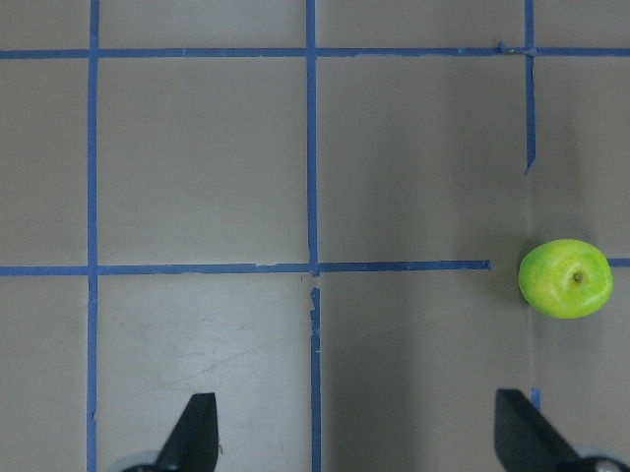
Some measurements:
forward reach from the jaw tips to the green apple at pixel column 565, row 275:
28 centimetres.
